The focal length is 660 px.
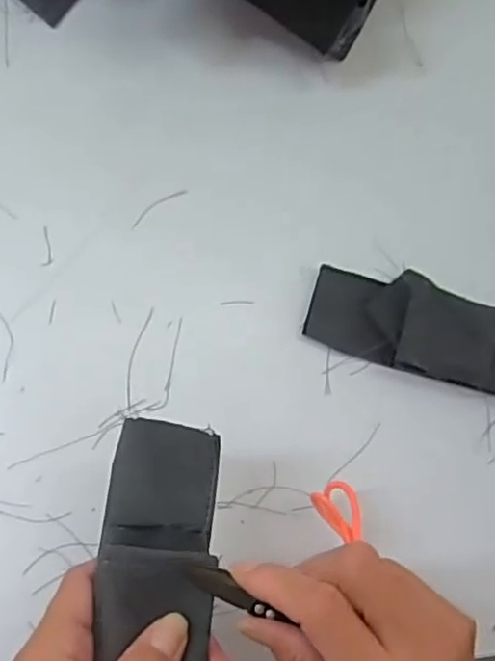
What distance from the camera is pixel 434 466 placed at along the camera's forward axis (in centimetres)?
37.9

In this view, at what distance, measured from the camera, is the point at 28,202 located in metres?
0.366

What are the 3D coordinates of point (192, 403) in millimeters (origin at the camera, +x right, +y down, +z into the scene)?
(-31, 41, 360)

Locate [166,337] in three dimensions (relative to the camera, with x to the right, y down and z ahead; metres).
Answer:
(-0.045, 0.005, 0.364)

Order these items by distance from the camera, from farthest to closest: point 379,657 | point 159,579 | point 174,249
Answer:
point 174,249 > point 159,579 > point 379,657

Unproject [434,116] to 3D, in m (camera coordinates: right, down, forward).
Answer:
(0.108, -0.122, 0.421)

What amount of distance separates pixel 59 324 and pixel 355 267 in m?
0.166

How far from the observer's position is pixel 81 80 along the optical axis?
385mm

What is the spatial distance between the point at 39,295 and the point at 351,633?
23.7cm

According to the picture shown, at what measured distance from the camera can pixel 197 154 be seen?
0.389 metres

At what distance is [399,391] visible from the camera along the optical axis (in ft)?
1.255

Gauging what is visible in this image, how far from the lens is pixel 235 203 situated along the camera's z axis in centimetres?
38.6

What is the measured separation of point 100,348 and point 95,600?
15.0 centimetres

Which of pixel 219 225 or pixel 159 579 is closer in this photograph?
pixel 159 579

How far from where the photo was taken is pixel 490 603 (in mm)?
368

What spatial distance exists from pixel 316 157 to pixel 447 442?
17.9cm

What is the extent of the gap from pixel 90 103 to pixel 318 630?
0.302m

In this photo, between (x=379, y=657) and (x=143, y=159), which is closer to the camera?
(x=379, y=657)

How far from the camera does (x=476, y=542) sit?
1.227 feet

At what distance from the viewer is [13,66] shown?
379 millimetres

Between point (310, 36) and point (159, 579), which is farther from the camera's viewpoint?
point (310, 36)

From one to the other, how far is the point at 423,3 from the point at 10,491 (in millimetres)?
360

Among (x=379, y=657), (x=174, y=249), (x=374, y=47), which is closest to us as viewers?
(x=379, y=657)
